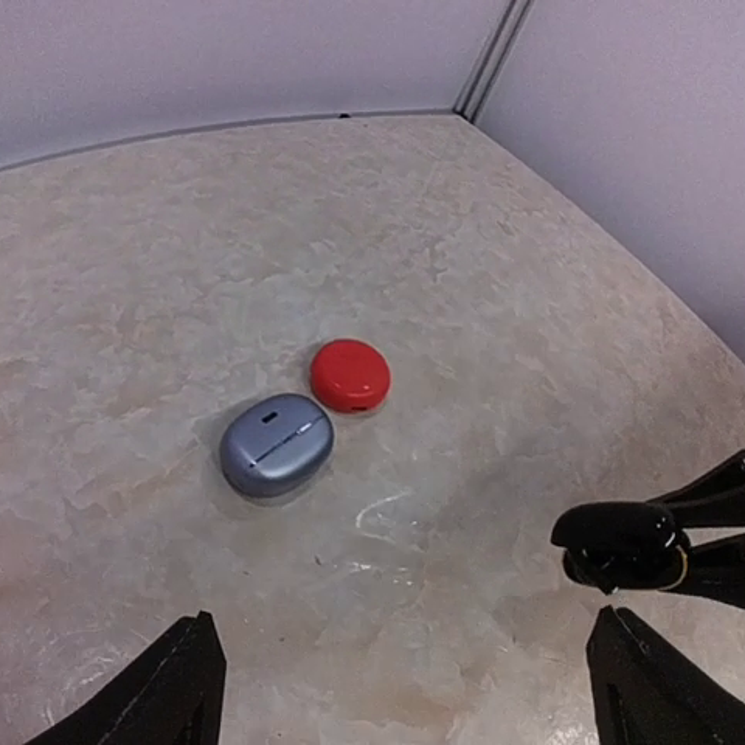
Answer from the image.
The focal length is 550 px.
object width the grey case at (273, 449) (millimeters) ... 63
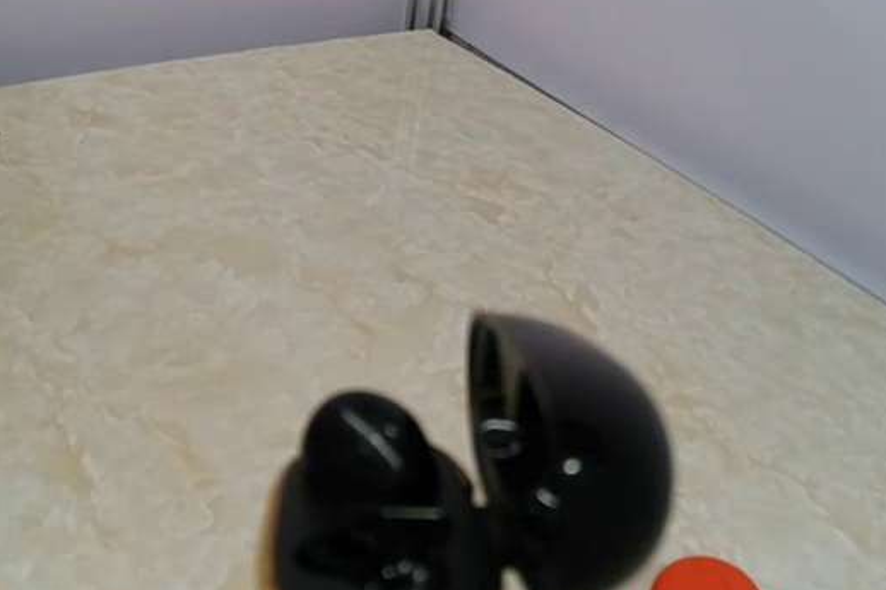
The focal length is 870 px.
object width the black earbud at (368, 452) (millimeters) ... 14
